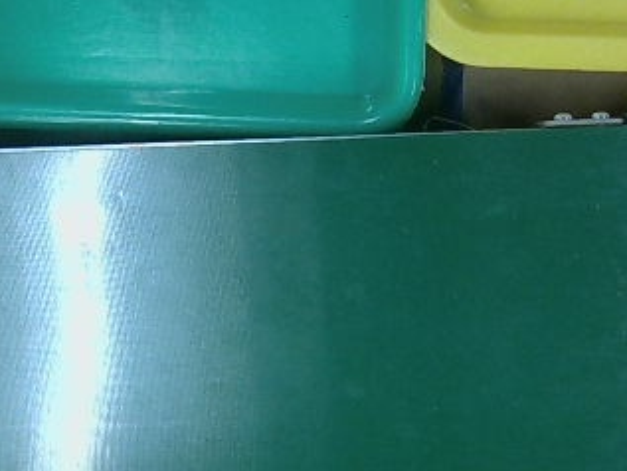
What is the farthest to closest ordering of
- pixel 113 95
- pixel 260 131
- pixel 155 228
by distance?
pixel 113 95
pixel 260 131
pixel 155 228

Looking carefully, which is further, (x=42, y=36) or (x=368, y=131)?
(x=42, y=36)

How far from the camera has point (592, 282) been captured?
0.36 metres

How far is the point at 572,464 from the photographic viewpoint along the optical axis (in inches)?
14.41

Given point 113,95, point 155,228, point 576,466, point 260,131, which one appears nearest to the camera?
point 576,466

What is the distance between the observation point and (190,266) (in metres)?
0.39

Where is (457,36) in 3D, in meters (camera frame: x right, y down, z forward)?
(0.062, -0.086, 0.398)

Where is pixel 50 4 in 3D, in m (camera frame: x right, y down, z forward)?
(-0.121, -0.107, 0.455)

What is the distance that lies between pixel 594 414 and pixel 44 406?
231 mm

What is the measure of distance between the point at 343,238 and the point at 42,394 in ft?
0.48

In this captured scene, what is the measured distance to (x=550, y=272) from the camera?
362 millimetres

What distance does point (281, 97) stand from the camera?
1.424ft

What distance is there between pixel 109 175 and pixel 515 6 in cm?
19.4

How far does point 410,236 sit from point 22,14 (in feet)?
0.72

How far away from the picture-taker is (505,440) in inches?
14.57

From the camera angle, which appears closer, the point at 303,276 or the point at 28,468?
the point at 303,276

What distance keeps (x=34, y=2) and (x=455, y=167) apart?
0.22m

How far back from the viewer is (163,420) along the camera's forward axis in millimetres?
396

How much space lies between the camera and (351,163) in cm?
37.2

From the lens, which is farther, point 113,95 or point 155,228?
point 113,95

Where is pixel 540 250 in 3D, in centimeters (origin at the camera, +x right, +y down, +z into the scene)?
(9.1, 0.6, 36.2)

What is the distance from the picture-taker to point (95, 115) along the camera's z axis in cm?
43.3

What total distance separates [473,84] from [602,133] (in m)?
0.09
